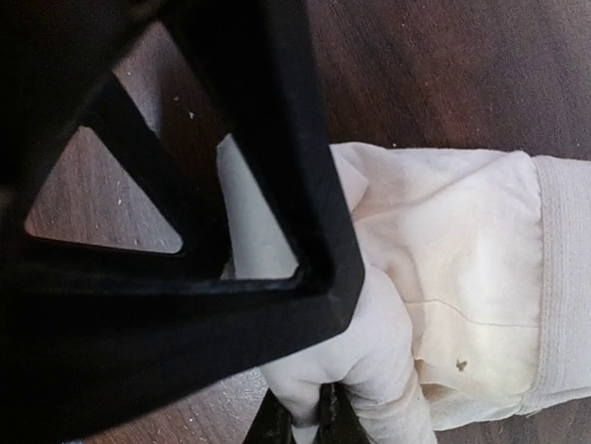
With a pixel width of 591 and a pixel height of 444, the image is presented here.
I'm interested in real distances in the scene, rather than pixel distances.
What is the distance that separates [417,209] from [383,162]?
0.016 metres

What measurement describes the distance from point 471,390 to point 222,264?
84mm

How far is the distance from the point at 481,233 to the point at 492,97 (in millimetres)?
49

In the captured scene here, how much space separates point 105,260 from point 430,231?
81mm

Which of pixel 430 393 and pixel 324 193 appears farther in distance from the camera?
pixel 430 393

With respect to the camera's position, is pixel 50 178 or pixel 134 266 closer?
pixel 134 266

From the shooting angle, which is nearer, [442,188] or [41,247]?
[41,247]

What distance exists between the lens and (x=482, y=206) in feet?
0.232

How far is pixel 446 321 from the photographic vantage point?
0.075 meters

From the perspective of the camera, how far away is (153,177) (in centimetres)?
7.7

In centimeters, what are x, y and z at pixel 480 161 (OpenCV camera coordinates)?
(5.1, -1.7, 7.7)

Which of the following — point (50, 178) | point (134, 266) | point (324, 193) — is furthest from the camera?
point (50, 178)

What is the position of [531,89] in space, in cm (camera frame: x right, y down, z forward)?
(8.0, -4.5, 8.1)

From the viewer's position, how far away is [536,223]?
0.066m

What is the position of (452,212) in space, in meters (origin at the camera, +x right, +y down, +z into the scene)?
(0.040, -0.002, 0.074)

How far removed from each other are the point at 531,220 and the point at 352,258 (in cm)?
4.9

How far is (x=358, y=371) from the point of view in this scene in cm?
6.6

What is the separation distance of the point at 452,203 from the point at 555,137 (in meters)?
0.054

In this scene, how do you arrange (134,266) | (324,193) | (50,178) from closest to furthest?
(324,193) → (134,266) → (50,178)

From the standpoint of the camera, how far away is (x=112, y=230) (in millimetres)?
118

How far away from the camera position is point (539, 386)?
0.206 ft

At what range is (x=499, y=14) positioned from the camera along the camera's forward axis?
0.261ft

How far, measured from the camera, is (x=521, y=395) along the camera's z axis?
66mm
